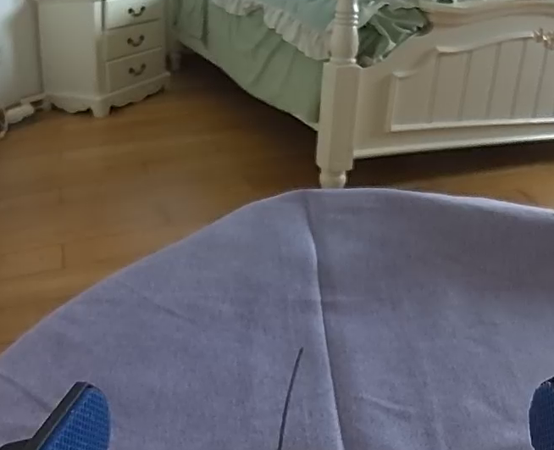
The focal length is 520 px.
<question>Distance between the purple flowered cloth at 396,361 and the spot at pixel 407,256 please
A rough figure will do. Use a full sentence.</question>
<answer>The segment joining the purple flowered cloth at 396,361 and the spot at pixel 407,256 has a length of 3 in.</answer>
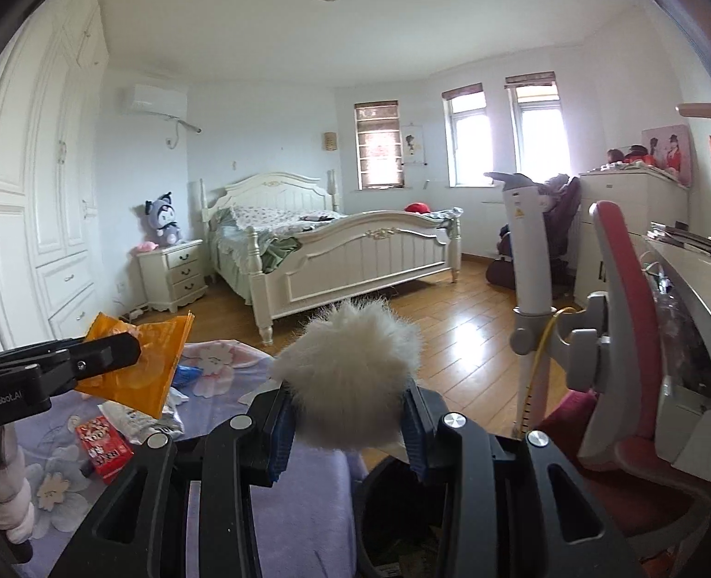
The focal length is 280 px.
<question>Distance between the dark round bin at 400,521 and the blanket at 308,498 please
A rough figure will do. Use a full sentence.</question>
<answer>The segment joining the dark round bin at 400,521 and the blanket at 308,498 has a length of 13 in.</answer>
